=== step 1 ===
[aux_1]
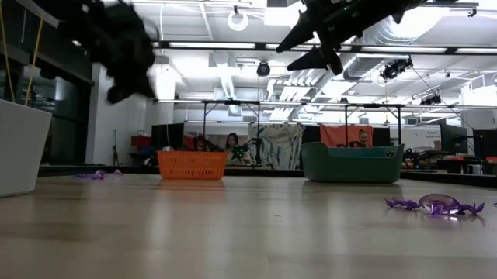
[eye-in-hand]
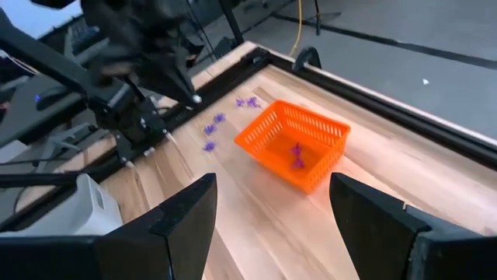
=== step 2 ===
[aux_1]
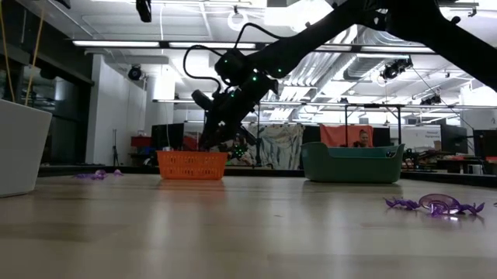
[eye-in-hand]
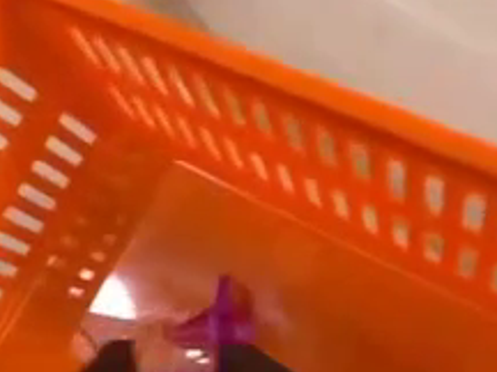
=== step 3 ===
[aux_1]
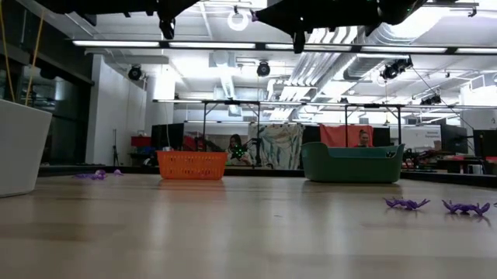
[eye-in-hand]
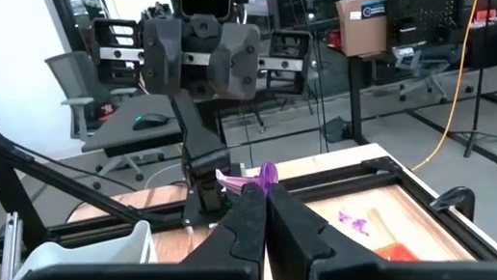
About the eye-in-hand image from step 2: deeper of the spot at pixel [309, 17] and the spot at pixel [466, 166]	spot at pixel [309, 17]
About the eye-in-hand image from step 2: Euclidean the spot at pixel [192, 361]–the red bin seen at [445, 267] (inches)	2.4
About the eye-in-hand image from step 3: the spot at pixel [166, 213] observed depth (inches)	25.6
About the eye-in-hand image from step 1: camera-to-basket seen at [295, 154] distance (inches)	16.6
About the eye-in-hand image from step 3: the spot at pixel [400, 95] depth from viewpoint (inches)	131.9
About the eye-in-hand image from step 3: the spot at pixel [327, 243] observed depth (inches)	2.6
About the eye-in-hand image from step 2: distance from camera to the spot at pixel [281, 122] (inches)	5.8
